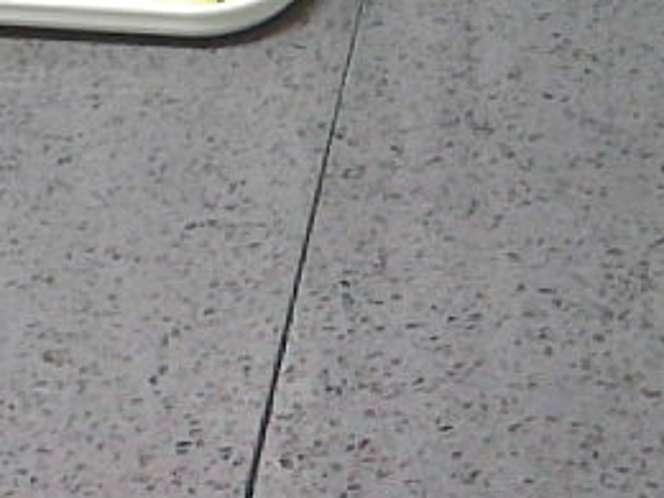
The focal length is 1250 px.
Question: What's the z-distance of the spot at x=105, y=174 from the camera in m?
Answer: I'd estimate 0.362 m.

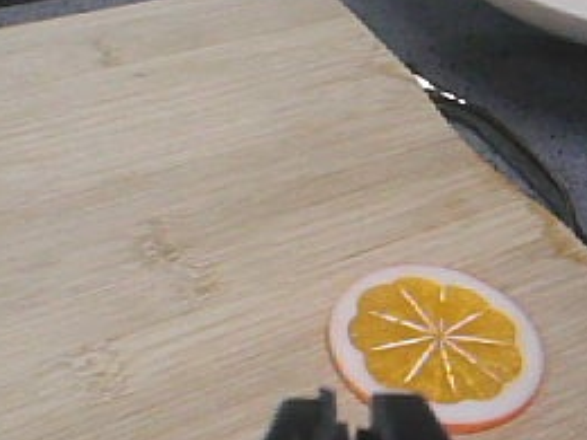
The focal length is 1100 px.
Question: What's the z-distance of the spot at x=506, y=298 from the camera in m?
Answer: I'd estimate 0.313 m.

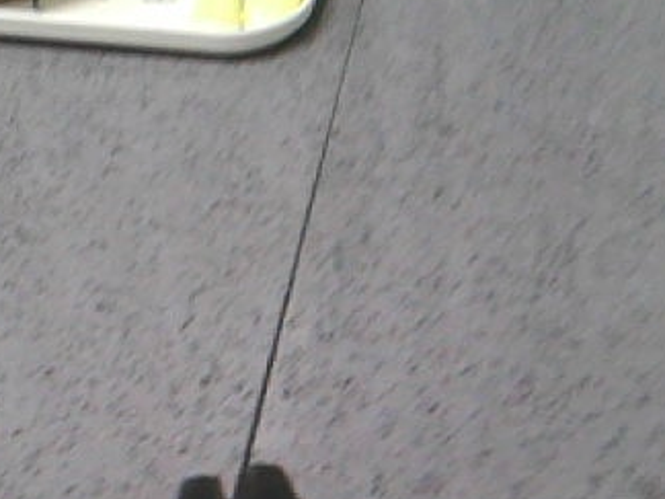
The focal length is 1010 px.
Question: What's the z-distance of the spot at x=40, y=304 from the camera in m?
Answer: I'd estimate 0.311 m.

